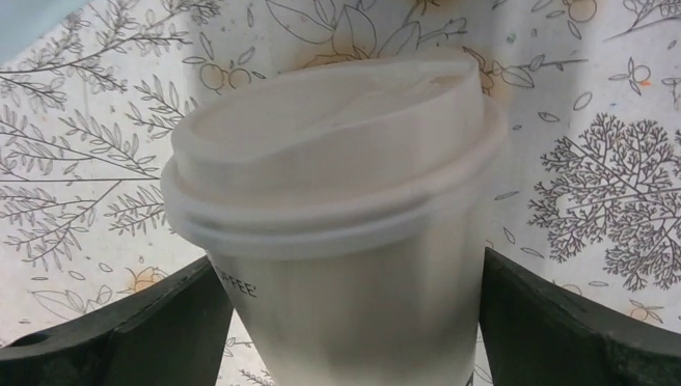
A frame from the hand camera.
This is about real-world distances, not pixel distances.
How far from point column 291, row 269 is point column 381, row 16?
9.9 cm

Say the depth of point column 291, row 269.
9.6 cm

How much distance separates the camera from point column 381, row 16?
15.3 cm

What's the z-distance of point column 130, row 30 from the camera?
16.5 cm

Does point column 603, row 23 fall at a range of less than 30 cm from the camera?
Yes

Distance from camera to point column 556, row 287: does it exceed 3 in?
Yes

